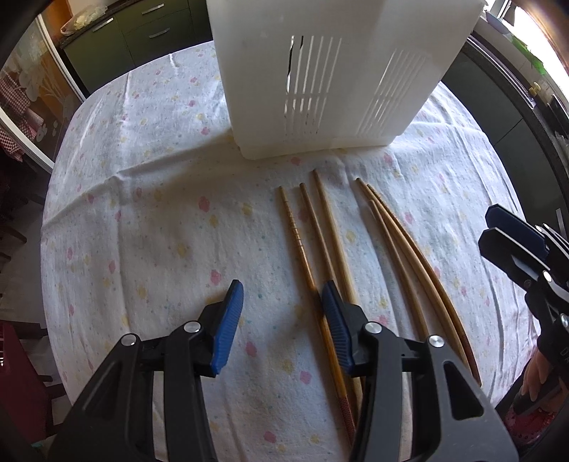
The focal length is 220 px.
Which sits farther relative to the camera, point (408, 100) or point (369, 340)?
point (408, 100)

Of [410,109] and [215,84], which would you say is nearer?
[410,109]

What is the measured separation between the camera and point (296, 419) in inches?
4.07

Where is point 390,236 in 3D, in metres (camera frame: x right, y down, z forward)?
(0.076, 0.002, 0.141)

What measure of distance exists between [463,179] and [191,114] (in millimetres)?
274

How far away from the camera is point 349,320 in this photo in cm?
8.4

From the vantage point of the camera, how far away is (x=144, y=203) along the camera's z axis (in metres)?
0.140

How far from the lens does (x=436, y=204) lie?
0.151 meters

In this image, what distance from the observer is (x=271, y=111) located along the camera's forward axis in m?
0.108

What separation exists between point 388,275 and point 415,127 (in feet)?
0.513

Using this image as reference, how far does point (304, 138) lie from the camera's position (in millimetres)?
137

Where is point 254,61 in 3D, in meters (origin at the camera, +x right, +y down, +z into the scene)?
(-0.012, -0.075, 0.073)

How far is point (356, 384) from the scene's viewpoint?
0.110m

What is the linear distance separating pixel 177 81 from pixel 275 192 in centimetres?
19.2

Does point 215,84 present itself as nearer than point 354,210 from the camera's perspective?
No

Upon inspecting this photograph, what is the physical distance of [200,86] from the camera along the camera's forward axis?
0.594ft

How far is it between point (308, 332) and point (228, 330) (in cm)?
5.6

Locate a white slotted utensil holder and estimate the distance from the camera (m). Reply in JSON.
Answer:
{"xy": [338, 71], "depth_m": 0.085}
